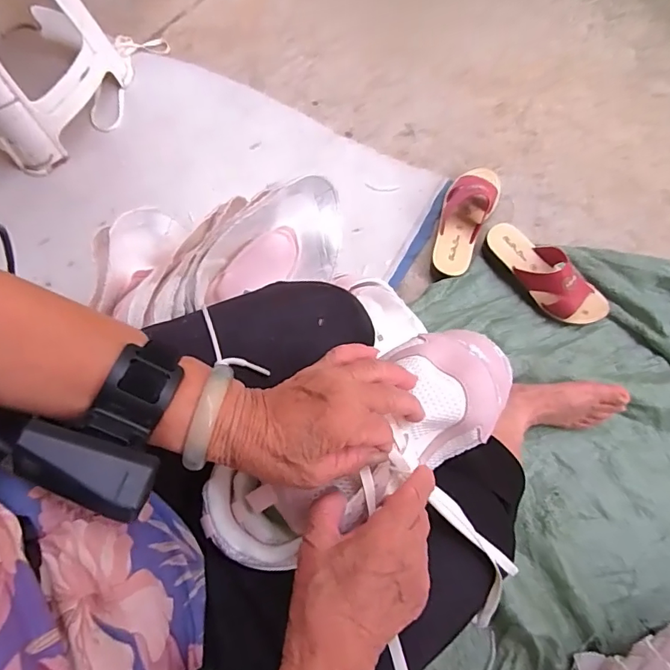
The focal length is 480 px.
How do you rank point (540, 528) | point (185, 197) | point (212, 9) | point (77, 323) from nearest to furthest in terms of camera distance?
point (77, 323) → point (540, 528) → point (185, 197) → point (212, 9)

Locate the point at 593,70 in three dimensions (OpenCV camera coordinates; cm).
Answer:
(51.2, -52.3, 96.2)

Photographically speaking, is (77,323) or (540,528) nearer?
(77,323)

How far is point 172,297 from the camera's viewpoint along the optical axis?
52.7 centimetres

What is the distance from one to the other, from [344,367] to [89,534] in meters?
0.18

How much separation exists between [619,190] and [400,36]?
53.0 centimetres

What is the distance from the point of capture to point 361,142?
0.91 meters

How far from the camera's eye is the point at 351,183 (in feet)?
2.88

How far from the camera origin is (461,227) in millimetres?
826

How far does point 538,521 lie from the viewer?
0.68 metres

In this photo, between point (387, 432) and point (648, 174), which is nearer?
point (387, 432)

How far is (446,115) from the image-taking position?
918mm

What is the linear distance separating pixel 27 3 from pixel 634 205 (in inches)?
47.18

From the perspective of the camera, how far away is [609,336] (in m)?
0.79

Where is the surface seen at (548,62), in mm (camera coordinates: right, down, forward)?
(427, -543, 972)

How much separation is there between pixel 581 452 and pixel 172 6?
1116 millimetres

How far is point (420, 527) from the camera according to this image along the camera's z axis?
300mm

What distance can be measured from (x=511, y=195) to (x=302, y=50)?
19.97 inches

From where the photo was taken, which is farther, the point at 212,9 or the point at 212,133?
the point at 212,9

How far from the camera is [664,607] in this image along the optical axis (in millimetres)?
658

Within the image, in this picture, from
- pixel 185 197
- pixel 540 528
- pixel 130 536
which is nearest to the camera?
pixel 130 536

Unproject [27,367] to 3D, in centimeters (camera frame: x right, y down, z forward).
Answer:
(-16.1, 1.7, 25.2)

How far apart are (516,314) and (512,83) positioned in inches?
19.41
